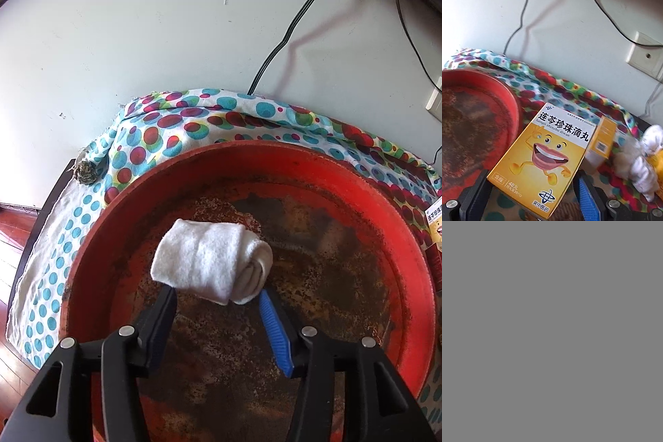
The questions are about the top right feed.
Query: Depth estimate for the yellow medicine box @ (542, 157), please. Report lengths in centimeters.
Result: 10.8 cm
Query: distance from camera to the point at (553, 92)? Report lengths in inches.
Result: 15.1 in
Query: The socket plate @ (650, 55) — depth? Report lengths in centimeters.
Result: 30.4 cm
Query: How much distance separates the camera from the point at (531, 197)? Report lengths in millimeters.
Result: 88 mm
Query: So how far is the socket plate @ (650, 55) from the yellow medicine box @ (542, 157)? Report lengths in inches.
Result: 13.7 in
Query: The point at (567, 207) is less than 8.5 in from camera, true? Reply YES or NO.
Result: YES
